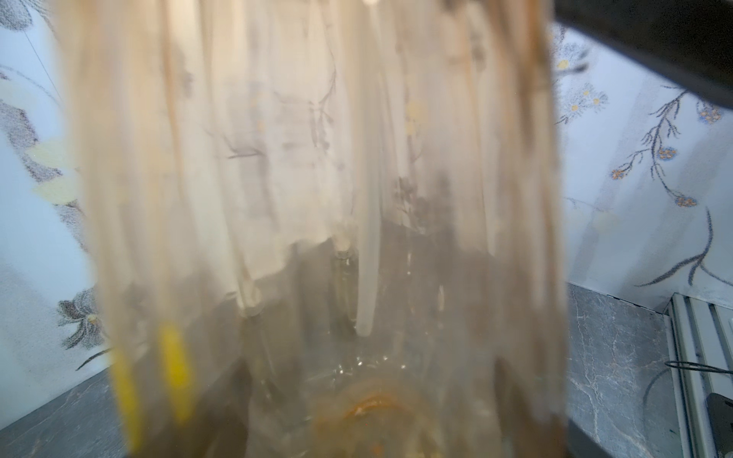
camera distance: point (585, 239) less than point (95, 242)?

no

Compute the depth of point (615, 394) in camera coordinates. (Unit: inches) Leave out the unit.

13.9

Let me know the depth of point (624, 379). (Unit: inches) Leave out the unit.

14.5

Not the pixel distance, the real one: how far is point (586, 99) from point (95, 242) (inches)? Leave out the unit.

32.2

